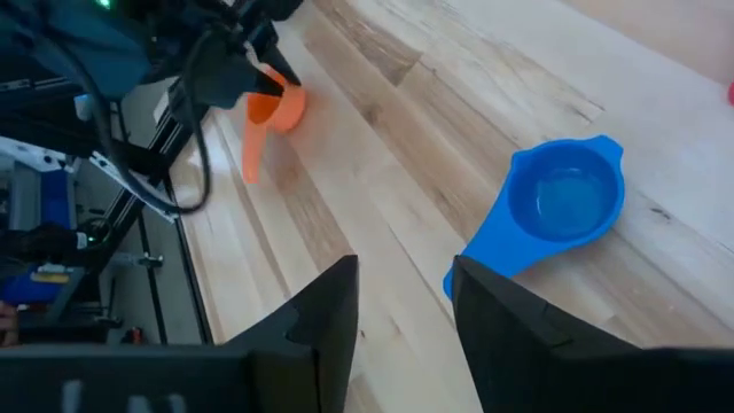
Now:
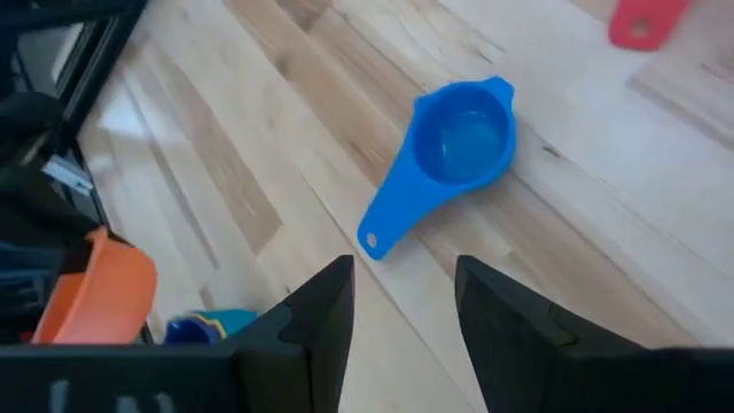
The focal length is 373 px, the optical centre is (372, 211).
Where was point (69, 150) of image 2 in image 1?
[161, 182]
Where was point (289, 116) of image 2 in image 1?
[374, 162]
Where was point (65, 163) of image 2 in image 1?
[155, 192]
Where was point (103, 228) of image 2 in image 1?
moved
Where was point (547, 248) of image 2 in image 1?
[658, 315]
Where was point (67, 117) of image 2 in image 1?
[163, 152]
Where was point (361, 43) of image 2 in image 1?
[451, 96]
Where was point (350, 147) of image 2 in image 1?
[435, 195]
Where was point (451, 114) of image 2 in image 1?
[548, 169]
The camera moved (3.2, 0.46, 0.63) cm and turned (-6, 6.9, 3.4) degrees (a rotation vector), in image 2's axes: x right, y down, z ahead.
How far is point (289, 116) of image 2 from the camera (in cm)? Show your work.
In image 1: (374, 162)
Lens distortion: small
Without the rotation = (374, 162) rotated by (6, -6.9, -3.4) degrees = (324, 122)
Disparity in x = 324 - 289 = 35 px
Pixels from centre = 324 - 372 = -48 px
Depth = (focal length * move right - pixels from centre * move ahead) / disparity = (373 * 3.2 - (-48) * 0.63) / 35 = (1193.6 - (-30.24)) / 35 = 1223.84 / 35 = 35.0 cm
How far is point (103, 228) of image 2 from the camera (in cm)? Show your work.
In image 1: it moved, so can't triangulate
Depth: about 23.4 cm
